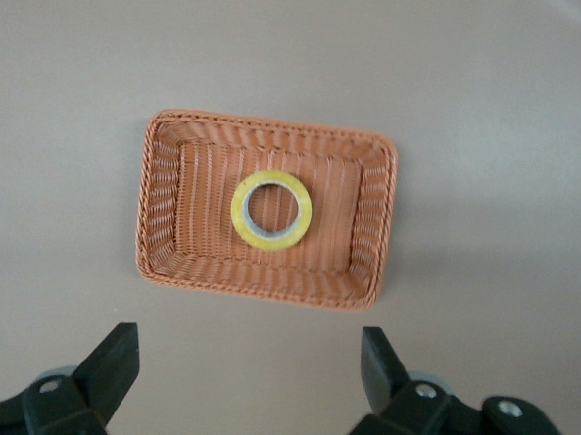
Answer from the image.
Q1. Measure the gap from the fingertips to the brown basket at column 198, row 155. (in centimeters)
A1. 44.4 centimetres.

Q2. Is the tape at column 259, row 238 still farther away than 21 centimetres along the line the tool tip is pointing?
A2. Yes.

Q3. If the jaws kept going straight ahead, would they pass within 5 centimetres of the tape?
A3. Yes.

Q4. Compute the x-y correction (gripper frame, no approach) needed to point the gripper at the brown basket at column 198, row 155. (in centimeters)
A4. 10.5 centimetres to the left; 9.9 centimetres up.

